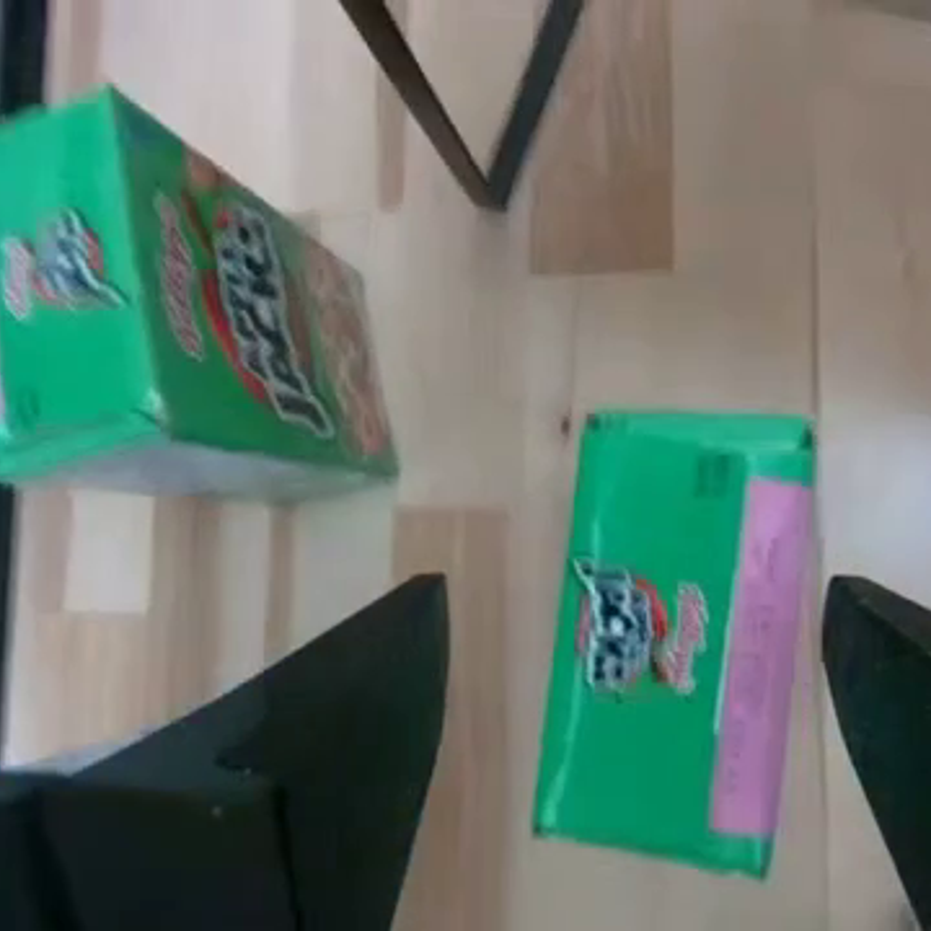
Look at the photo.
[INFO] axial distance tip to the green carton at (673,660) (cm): 1.4
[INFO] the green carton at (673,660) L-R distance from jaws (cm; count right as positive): 0.7
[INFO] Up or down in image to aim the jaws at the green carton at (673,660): down
